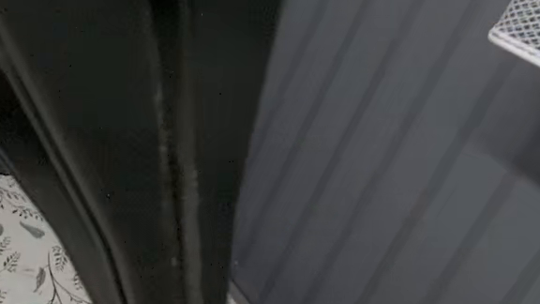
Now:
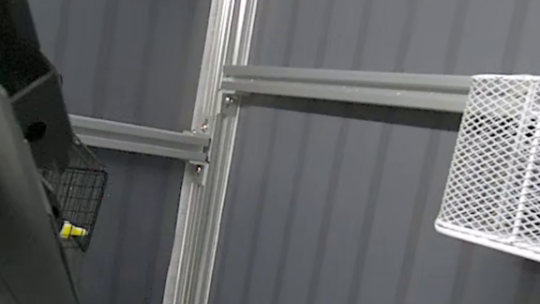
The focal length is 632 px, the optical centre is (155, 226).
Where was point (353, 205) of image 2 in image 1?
[396, 1]
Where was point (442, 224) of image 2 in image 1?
[497, 34]
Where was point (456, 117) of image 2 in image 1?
out of view
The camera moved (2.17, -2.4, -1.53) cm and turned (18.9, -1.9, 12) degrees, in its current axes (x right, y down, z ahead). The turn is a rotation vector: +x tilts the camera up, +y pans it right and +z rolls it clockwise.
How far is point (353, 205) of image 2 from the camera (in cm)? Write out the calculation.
Same point in image 1: (396, 1)
Lens distortion: small, but non-square pixels can throw off triangulation
Depth by eye ≈ 68.1 cm
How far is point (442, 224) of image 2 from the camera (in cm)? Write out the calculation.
Same point in image 1: (497, 34)
Lens distortion: small, but non-square pixels can throw off triangulation
Depth by eye ≈ 45.3 cm
